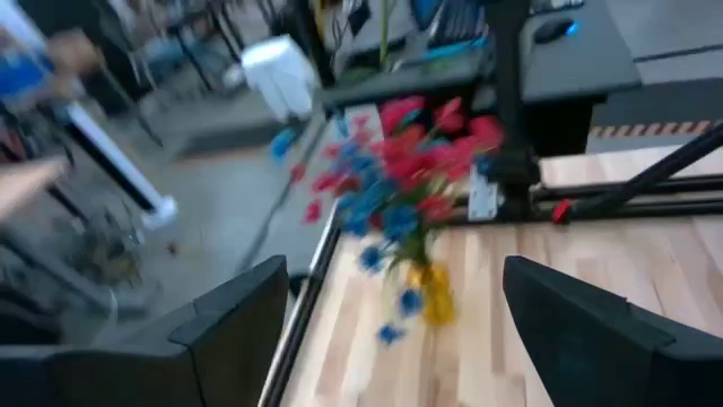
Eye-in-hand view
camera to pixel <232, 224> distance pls Around 2.47 m.
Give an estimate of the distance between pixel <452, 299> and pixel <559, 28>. Around 0.87 m.
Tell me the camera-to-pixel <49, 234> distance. Around 2.93 m.
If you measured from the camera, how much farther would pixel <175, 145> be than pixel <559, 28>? Around 2.75 m.
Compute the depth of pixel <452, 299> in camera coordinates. Around 0.58 m.
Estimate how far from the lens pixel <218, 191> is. Around 2.83 m.
